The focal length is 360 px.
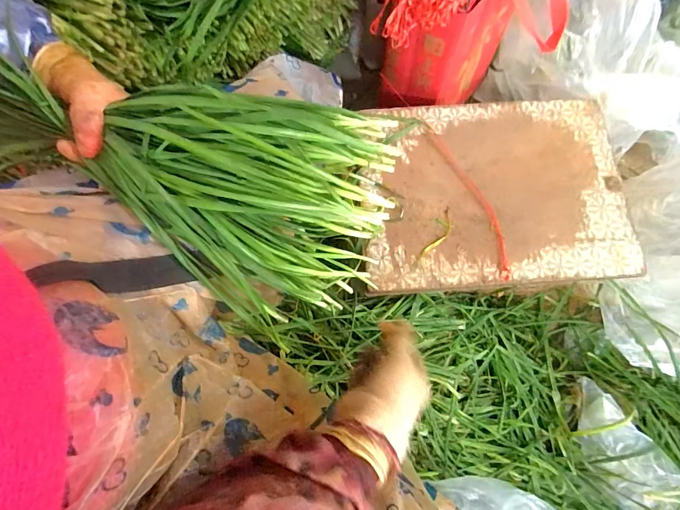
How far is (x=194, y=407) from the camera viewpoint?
353 mm

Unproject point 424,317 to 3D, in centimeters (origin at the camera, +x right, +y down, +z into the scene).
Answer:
(14.8, 10.9, 62.2)

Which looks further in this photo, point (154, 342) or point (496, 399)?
point (496, 399)

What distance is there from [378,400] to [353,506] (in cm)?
8.0

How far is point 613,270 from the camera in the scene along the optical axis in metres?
0.546

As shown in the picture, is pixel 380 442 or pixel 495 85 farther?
pixel 495 85

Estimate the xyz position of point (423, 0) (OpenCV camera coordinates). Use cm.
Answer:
(11.2, -34.2, 47.7)

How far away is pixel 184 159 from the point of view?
328 mm

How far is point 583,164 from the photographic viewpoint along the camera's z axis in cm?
59.5

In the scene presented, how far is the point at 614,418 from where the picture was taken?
2.050ft

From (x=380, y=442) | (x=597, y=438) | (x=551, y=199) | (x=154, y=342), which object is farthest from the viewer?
(x=597, y=438)

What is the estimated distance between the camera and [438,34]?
54.0 centimetres

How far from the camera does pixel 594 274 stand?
54.4 centimetres

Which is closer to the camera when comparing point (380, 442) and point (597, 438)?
point (380, 442)

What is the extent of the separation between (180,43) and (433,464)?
2.638ft

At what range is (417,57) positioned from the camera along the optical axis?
600mm

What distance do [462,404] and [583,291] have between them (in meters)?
0.405

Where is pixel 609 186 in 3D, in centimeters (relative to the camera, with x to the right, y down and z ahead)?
(44.4, -11.2, 58.5)

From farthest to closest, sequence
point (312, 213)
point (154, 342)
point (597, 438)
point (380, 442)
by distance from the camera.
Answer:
point (597, 438), point (312, 213), point (154, 342), point (380, 442)

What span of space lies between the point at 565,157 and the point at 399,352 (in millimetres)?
486

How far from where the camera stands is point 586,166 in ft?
1.950

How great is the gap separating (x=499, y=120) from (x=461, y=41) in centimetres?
14.5

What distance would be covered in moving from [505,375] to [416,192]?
42.5 centimetres
